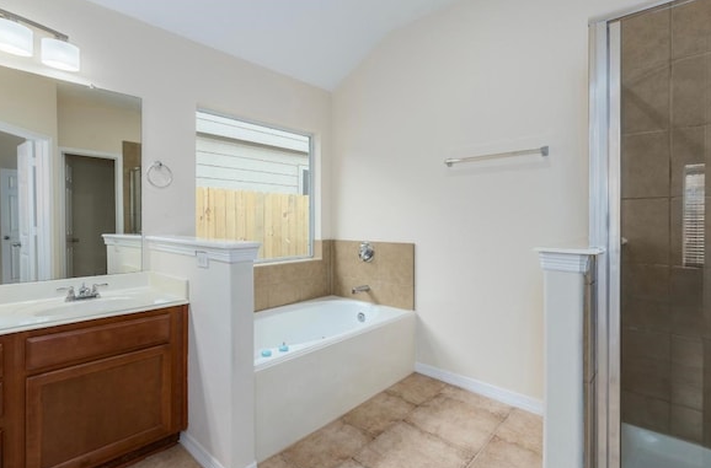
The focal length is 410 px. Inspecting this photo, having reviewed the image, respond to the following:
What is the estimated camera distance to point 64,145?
2200mm

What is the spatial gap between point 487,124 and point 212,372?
2212 millimetres

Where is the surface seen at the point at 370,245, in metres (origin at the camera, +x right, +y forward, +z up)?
(0.12, 3.37, -0.09)

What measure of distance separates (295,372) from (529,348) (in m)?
1.46

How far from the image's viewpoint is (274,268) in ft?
10.6

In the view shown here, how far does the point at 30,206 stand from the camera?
2.06 meters

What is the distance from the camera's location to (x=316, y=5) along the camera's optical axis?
2.74 metres

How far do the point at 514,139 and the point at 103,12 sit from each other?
8.28 feet

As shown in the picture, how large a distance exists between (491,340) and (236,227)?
2004 mm

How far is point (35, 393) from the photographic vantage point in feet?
5.44

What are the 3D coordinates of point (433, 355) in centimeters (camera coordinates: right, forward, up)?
(57, 305, -90)

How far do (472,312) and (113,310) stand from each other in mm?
2155

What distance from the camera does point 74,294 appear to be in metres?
2.12

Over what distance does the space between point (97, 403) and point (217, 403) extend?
53cm

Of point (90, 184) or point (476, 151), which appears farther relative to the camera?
point (476, 151)

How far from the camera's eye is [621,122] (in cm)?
175

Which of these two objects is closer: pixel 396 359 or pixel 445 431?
pixel 445 431

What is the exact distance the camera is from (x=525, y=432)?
2346 millimetres

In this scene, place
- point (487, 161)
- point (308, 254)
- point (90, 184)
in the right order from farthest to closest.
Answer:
point (308, 254) → point (487, 161) → point (90, 184)

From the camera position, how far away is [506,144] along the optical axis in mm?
2629

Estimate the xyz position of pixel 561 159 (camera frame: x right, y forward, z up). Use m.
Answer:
(1.20, 2.42, 0.44)

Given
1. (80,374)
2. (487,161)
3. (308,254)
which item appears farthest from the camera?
(308,254)

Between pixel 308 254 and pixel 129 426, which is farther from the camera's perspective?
pixel 308 254
